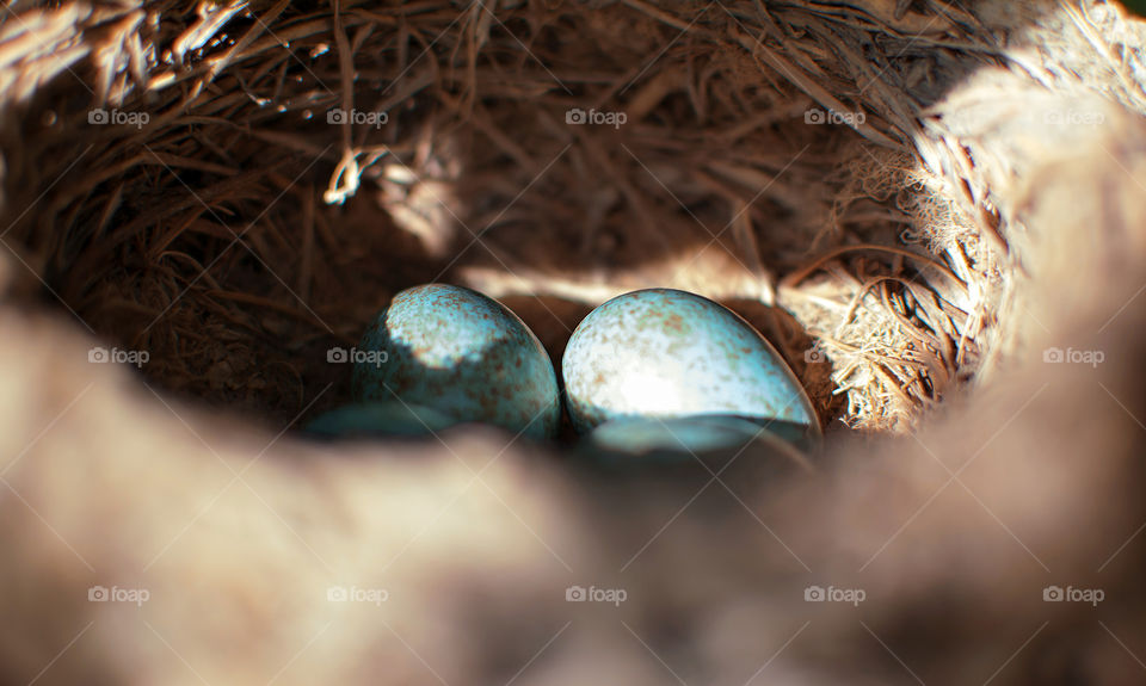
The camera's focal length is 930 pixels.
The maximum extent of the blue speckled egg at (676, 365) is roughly 2.6 centimeters.
